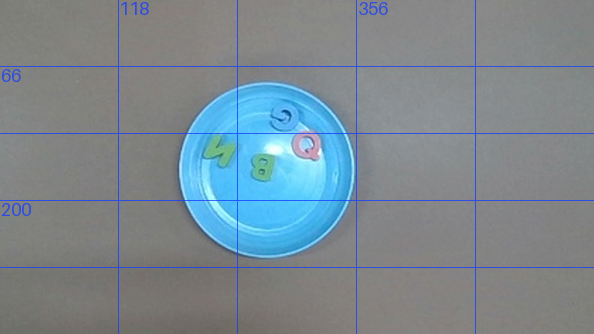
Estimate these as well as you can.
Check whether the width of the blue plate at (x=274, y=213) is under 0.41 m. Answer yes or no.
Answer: Yes
